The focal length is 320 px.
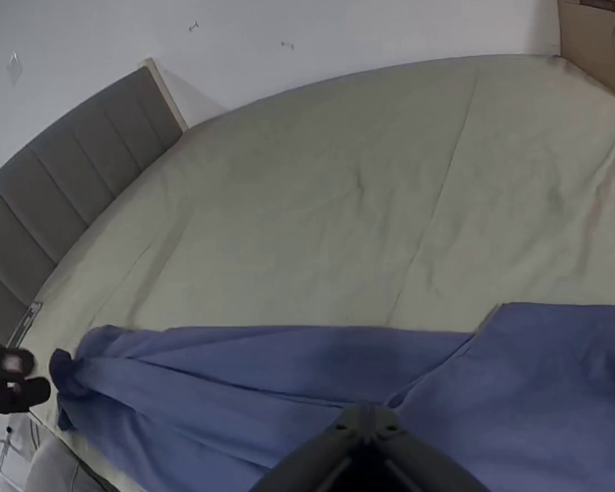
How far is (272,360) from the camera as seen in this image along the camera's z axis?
243 millimetres

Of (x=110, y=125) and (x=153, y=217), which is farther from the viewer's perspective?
(x=110, y=125)

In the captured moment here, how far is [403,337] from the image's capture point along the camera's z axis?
21.3 cm

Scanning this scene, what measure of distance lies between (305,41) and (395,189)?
899 millimetres

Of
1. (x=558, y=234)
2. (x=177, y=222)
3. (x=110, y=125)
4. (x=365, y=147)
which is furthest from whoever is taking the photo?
(x=110, y=125)

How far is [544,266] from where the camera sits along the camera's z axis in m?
0.221

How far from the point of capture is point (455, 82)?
2.087 ft

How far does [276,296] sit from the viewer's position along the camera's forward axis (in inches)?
12.54

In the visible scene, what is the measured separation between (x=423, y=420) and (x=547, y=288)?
159 mm

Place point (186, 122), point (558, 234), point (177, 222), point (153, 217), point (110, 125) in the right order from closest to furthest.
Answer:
point (558, 234), point (177, 222), point (153, 217), point (110, 125), point (186, 122)

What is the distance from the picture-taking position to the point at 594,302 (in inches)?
6.98

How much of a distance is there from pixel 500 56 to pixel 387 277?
934 mm

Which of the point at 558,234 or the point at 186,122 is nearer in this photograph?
the point at 558,234

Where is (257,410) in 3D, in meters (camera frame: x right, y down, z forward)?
(-0.040, 0.119, 0.212)

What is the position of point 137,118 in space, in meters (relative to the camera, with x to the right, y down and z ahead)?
(-0.681, -0.505, 1.092)

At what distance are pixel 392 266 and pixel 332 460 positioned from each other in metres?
0.237

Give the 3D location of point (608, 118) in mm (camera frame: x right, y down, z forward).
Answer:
(503, -245, 349)

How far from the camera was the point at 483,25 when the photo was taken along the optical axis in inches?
29.58

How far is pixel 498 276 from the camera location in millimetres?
235

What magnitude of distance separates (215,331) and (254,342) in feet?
0.195

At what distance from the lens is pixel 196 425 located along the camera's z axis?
22.0 centimetres

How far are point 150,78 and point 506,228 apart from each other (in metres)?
1.417
